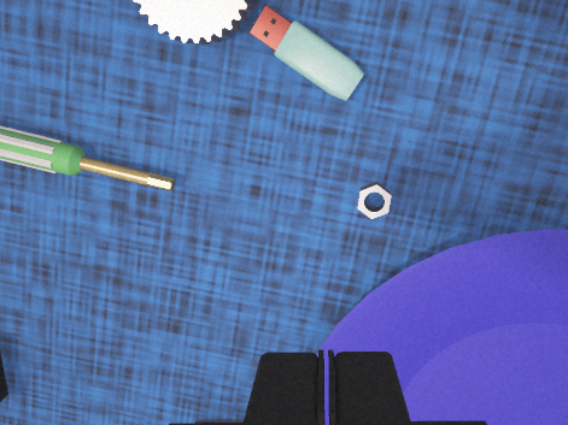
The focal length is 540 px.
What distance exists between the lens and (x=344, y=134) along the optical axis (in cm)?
22.1

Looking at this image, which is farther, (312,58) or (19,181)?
(19,181)

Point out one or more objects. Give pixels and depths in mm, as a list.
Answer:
- plug [308, 53]: 207 mm
- plate [556, 369]: 232 mm
- gear [200, 4]: 201 mm
- screwdriver [44, 153]: 227 mm
- nut [378, 210]: 223 mm

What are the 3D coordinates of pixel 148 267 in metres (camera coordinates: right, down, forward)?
(-0.061, 0.025, 0.249)

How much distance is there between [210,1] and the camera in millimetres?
200

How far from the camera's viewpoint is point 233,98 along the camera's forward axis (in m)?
0.22

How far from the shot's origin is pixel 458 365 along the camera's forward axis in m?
0.24

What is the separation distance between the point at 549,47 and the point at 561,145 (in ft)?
0.12

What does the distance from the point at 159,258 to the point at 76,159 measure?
54mm

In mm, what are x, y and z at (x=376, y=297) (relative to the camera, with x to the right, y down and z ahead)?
(39, 36, 222)

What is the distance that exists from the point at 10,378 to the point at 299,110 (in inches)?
7.76

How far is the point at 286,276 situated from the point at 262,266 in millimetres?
12

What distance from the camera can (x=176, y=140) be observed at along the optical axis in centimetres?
23.1

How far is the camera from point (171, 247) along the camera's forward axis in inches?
9.65

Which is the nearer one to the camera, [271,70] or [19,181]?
[271,70]

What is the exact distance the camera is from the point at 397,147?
22.0 centimetres

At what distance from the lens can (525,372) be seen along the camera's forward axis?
0.770ft
